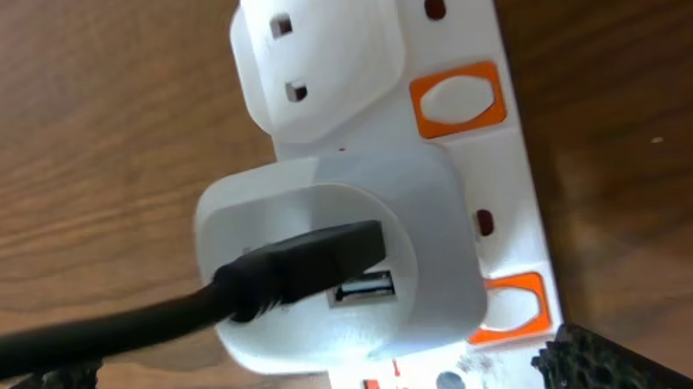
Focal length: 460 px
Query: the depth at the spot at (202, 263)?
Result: ~10.8 cm
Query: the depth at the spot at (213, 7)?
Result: ~16.5 cm
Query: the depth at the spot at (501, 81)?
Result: ~11.8 cm
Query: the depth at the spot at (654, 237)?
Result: ~12.8 cm
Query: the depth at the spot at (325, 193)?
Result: ~9.2 cm
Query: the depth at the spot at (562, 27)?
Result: ~12.9 cm
